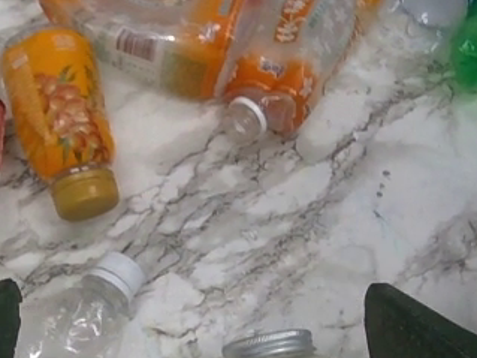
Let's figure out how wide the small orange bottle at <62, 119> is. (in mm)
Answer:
The small orange bottle at <62, 119>: about 56 mm.
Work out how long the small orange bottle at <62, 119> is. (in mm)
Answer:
Looks like 118 mm.
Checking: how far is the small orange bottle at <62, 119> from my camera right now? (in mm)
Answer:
I'd say 344 mm.
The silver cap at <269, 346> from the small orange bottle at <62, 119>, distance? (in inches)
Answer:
I'd say 7.0 in.
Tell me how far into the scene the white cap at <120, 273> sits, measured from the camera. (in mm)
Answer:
I'd say 346 mm.
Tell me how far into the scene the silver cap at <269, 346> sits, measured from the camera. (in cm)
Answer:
About 31.5 cm from the camera.
